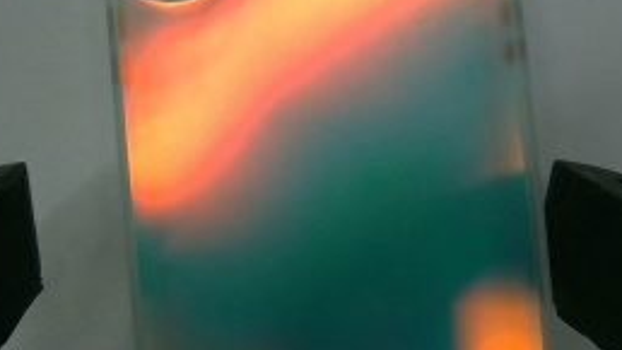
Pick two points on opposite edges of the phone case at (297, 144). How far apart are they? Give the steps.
Actual size: about 8.3 cm
Endpoints: (119, 155), (528, 130)
Apparent size = sqrt((528 - 119)^2 + (155 - 130)^2) = 410 px
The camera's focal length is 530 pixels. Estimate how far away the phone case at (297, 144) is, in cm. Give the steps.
Depth = focal length * actual size / apparent size = 530 * 8.3 / 410 = 10.7 cm
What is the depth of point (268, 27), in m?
0.11
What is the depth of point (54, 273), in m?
0.11
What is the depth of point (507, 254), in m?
0.10
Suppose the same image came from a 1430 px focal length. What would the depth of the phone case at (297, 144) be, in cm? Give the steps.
Depth = focal length * actual size / apparent size = 1430 * 8.3 / 410 = 28.9 cm
